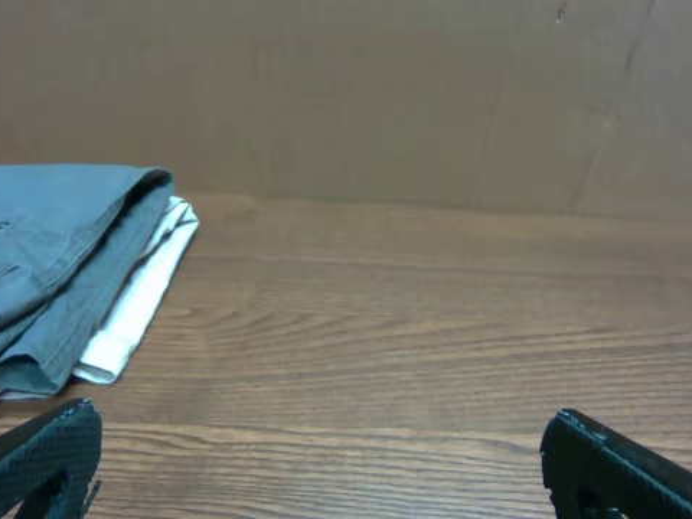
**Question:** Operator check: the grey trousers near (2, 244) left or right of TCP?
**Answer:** left

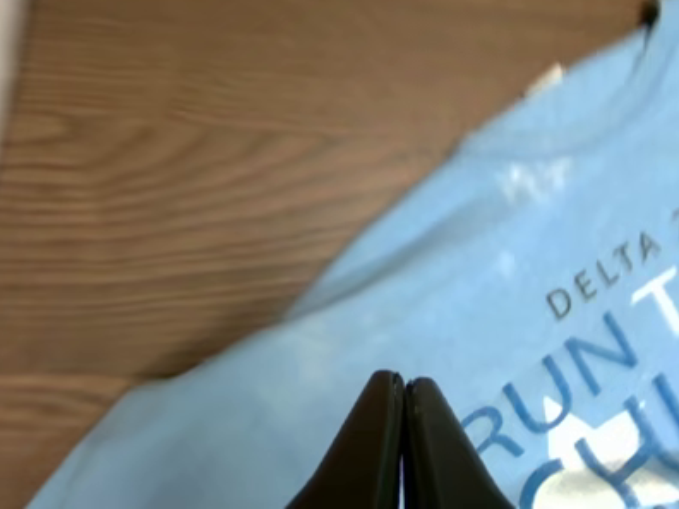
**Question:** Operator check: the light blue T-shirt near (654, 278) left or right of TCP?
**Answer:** right

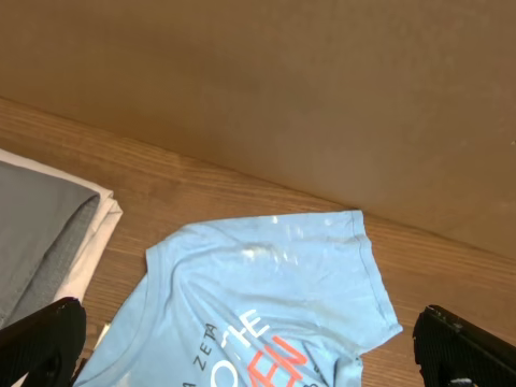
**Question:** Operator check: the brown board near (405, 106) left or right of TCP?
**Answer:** right

